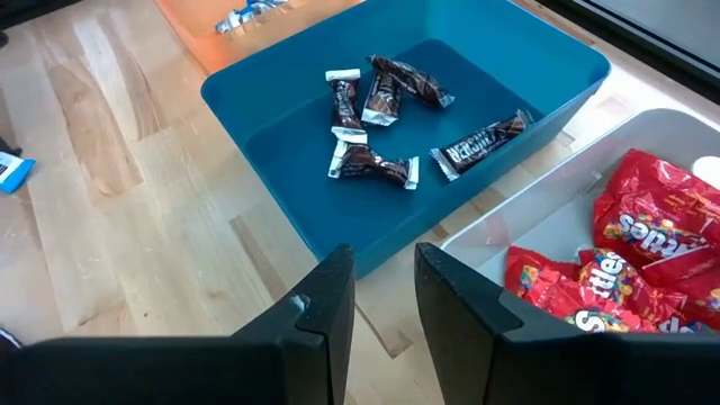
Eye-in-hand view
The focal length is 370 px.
- Which side of the dark brown candy located at [413, 79] is the midpoint between the red candy located at [656, 206] and the dark brown candy located at [413, 79], right or left?
Options: left | right
- right
- A bar sliding in from the left side of the image would reach which one last, the dark brown candy located at [413, 79] or the red candy located at [656, 206]?
Options: the dark brown candy | the red candy
- the red candy
- In a NumPy image array indexed as img[row, col] with row 0 at the top, is the row index of the red candy located at [656, 206] smaller than that of the dark brown candy located at [413, 79]?
Options: yes | no
- no
